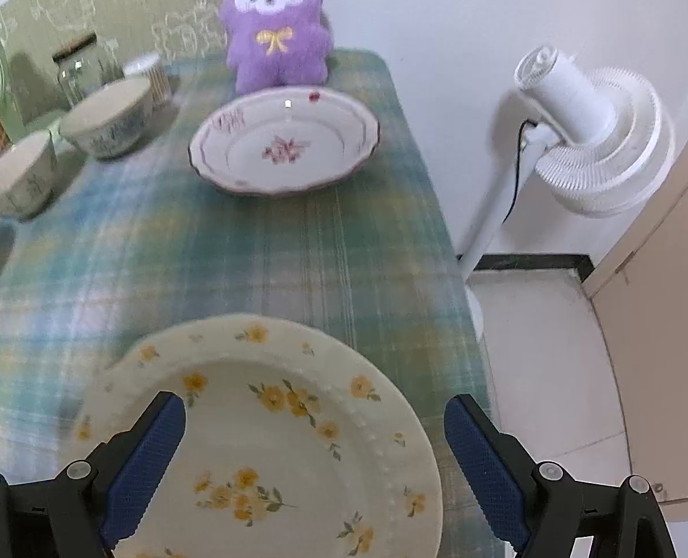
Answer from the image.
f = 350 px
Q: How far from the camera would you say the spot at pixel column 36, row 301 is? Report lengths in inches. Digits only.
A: 9.4
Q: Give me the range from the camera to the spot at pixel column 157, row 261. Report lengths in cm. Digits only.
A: 26.0
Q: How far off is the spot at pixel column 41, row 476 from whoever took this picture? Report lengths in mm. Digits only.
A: 157
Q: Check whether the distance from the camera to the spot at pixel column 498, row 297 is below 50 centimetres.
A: No
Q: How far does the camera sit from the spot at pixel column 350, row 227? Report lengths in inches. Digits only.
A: 10.9
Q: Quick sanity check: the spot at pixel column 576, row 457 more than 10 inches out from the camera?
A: Yes
